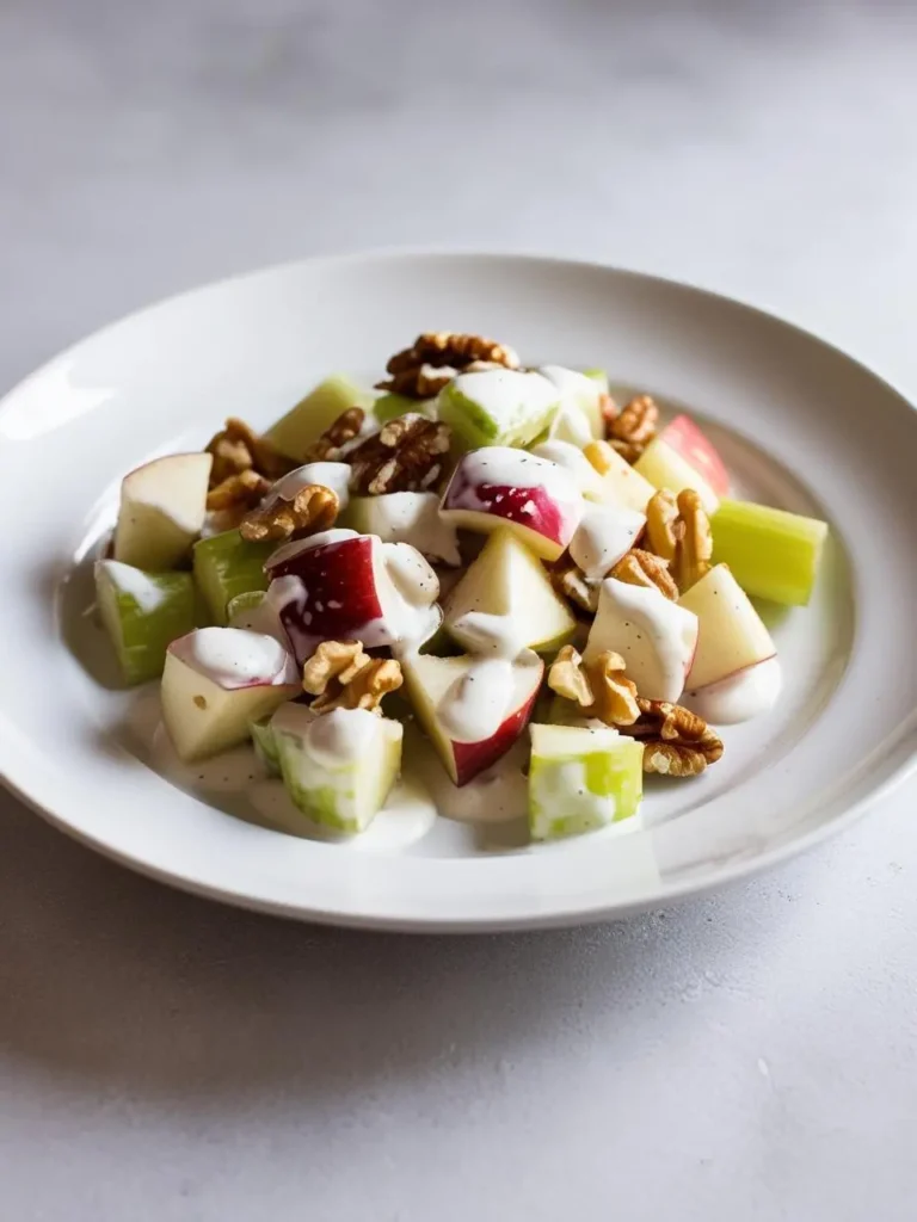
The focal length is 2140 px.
Distance between the red-skinned apple piece seen at [351, 592] and the walnut piece seen at [442, 362] please
10.0 centimeters
depth from camera for the walnut piece seen at [442, 362]
55.3 centimeters
In this picture, how far from the camera is the red-skinned apple piece seen at [351, 592]?
47.5 centimeters
Tell me the distance from the camera to the surface at [215, 205].
73.8 centimeters
How much distance separates the camera from the surface at [85, 874]?
46.8 centimeters
distance the surface at [215, 205] and the surface at [85, 874]
33.4 centimeters
Let me know the depth of the surface at [8, 887].
46.7 centimeters
